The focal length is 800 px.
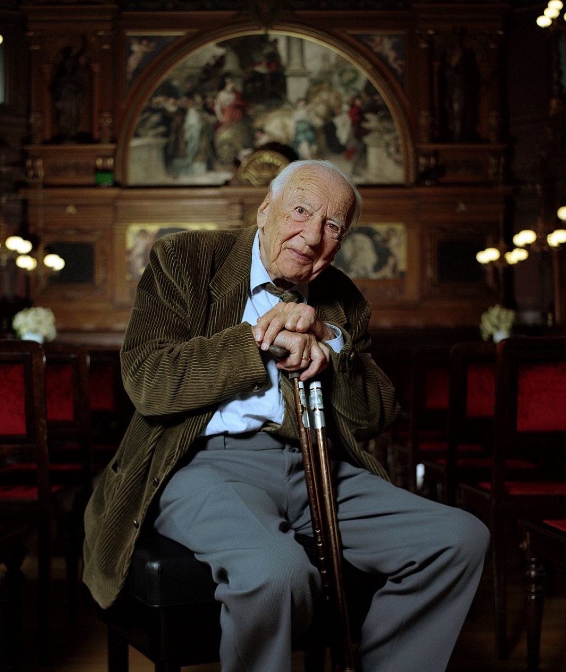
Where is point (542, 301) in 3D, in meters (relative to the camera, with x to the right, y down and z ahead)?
(3.45, -0.46, 10.60)

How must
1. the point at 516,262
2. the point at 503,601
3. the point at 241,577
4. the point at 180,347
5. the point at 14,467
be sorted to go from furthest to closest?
the point at 516,262 → the point at 14,467 → the point at 503,601 → the point at 180,347 → the point at 241,577

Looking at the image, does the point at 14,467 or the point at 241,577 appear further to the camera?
the point at 14,467

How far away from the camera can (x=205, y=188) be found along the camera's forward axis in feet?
34.1

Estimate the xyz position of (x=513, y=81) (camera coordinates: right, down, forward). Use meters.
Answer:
(3.16, -3.49, 10.95)

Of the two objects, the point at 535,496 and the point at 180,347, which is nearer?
the point at 180,347

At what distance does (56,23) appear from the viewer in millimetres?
10641

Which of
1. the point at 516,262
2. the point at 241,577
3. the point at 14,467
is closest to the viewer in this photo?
the point at 241,577

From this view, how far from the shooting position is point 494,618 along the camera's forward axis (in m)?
3.27

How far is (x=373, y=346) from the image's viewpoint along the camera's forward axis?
909cm

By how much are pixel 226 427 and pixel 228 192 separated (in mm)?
8573

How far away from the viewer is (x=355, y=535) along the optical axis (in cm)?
197

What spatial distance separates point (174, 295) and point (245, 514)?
61cm

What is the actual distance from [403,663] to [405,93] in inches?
387

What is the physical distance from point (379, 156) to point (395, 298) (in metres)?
1.91

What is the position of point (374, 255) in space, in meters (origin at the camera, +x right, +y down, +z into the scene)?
(1.21, -1.05, 10.49)

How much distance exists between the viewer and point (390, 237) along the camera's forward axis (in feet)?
34.5

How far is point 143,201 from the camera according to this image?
34.2 feet

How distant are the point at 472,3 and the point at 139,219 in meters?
5.30

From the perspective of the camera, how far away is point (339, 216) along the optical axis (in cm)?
207

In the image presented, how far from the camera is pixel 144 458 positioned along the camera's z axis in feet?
6.56

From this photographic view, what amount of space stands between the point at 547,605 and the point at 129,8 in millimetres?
9628
